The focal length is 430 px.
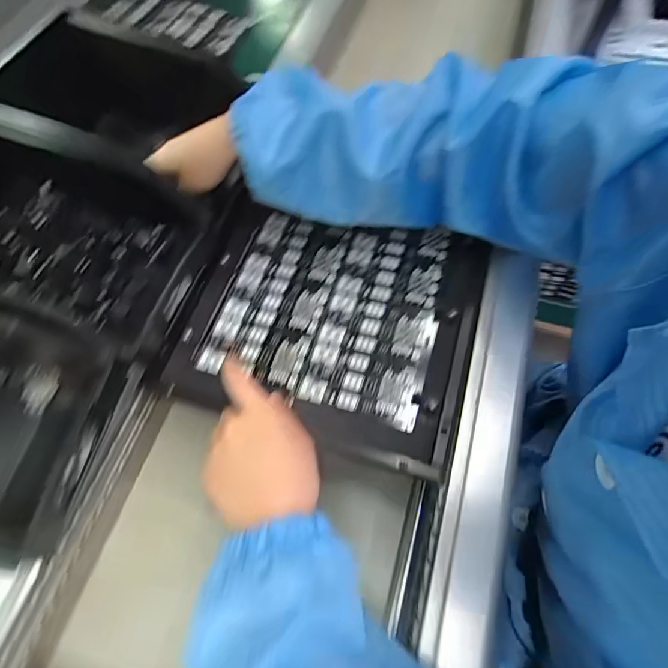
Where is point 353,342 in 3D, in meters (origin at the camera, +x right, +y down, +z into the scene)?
(0.018, 0.008, 0.416)

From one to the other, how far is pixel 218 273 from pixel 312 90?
19.8 cm

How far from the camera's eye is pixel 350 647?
8.96 inches

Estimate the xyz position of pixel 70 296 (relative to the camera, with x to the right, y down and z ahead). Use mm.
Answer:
(-252, -36, 409)

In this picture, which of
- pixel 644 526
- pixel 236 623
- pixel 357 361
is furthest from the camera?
pixel 357 361

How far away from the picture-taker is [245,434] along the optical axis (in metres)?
0.30

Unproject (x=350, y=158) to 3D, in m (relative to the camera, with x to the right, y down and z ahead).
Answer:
(0.014, -0.147, 0.362)

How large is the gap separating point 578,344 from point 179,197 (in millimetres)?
386

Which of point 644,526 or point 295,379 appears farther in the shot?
point 295,379

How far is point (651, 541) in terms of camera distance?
187 mm

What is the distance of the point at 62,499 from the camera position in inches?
12.44

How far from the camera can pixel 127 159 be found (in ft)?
1.22

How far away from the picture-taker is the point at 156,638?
18.39 inches

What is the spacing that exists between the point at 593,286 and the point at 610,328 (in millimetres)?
40

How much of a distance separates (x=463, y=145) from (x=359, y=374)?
0.21m

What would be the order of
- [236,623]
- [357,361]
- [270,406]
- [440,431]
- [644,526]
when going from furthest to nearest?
1. [357,361]
2. [440,431]
3. [270,406]
4. [236,623]
5. [644,526]

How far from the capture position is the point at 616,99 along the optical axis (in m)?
0.29

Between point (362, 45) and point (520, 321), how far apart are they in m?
0.95

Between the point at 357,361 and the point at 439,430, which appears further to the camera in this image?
the point at 357,361

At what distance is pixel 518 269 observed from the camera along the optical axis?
0.45m

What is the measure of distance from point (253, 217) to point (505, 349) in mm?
316

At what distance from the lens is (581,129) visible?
11.42 inches

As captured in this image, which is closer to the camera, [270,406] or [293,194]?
[270,406]
